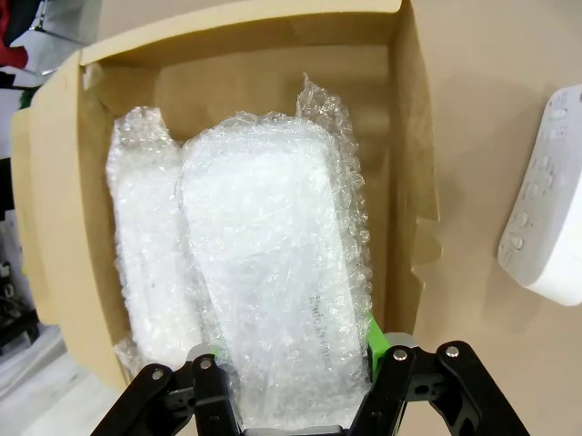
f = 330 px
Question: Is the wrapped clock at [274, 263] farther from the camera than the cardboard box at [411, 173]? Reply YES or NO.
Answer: NO.

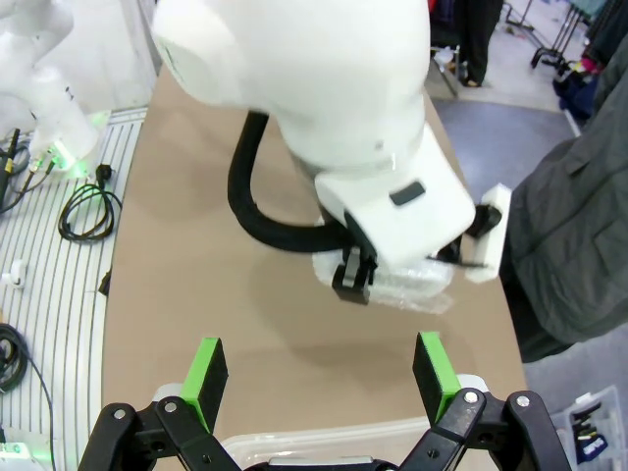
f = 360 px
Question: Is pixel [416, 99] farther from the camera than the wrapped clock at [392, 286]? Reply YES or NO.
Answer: NO.

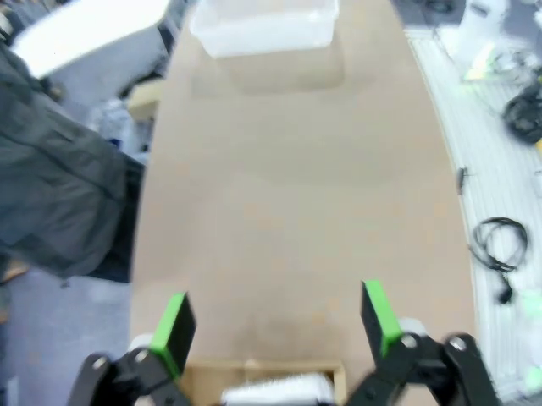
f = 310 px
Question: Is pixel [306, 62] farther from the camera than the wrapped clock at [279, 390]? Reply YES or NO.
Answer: YES.

